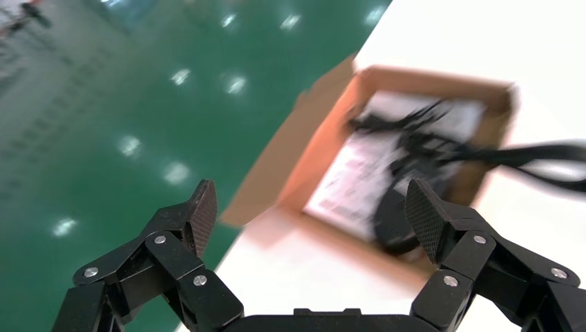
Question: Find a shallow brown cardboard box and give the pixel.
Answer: (325, 138)

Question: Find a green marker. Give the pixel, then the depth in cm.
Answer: Green marker not found.

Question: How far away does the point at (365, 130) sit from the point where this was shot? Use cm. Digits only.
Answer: 42

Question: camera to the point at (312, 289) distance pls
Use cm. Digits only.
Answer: 34

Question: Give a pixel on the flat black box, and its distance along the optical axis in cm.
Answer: Can't see any flat black box.

